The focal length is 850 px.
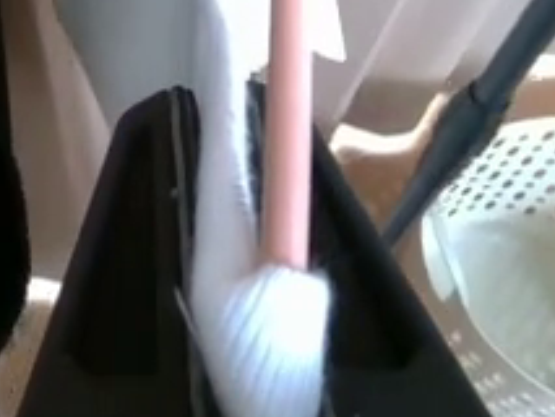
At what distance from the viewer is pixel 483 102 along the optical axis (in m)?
0.474

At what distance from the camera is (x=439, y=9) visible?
1.091 m

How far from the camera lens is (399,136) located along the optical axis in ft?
4.708

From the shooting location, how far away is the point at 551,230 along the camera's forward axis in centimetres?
135.7

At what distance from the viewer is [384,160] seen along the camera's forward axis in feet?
4.613
